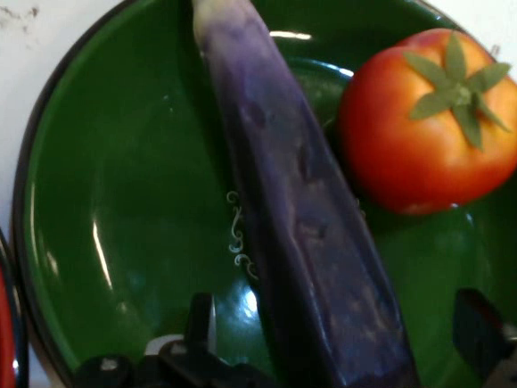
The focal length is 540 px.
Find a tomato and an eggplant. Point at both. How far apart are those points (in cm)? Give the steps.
Tomato: pixel (428, 125), depth ≈ 19.9 cm
Eggplant: pixel (303, 205), depth ≈ 20.4 cm
Offset across the image ≈ 5.3 cm
Depth offset = 20.4 - 19.9 = 0.5 cm
Total distance = sqrt(offset across the image^2 + depth offset^2) = sqrt(5.3^2 + 0.5^2) = 5.3 cm
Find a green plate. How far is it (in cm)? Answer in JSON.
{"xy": [126, 224], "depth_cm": 22.5}
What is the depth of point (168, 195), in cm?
23.3
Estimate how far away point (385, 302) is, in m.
0.20
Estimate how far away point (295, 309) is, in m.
0.20
